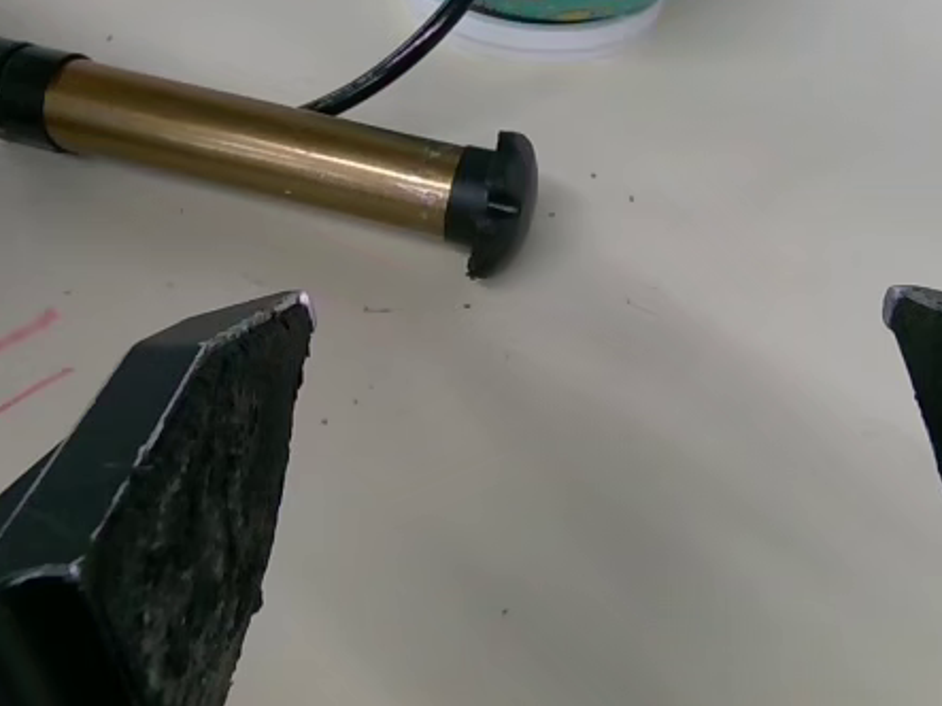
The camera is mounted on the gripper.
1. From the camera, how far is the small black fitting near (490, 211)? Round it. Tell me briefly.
Looking through the camera, the small black fitting near (490, 211) is about 24 cm away.
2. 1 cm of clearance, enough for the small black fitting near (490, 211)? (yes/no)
no
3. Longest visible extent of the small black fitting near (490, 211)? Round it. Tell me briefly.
Judging from the image, the small black fitting near (490, 211) is about 4 cm long.
